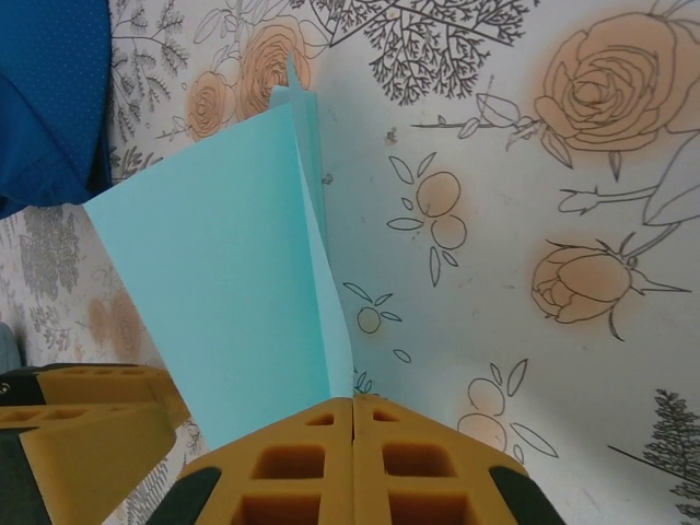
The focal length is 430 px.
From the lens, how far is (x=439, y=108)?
0.11 metres

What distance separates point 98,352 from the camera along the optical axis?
276mm

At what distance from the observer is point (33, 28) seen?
23.3 centimetres

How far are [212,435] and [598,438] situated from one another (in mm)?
108

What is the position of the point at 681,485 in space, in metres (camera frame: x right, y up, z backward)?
(0.063, -0.042, -0.081)

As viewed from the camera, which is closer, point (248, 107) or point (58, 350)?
point (248, 107)

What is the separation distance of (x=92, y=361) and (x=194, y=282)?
20.9 cm

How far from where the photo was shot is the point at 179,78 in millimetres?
189

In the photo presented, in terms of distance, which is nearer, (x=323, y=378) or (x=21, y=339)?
(x=323, y=378)

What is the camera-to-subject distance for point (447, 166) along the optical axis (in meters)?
0.11

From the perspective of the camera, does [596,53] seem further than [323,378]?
No

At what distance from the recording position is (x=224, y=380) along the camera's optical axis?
0.436ft

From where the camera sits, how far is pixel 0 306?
0.46m

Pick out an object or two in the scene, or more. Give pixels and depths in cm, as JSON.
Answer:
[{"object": "paper plane", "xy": [230, 273], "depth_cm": 13.0}]

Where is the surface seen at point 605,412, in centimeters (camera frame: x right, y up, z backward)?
(5.3, -3.1, -8.9)

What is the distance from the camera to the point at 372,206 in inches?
4.90

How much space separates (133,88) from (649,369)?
242mm

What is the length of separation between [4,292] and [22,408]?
0.40m
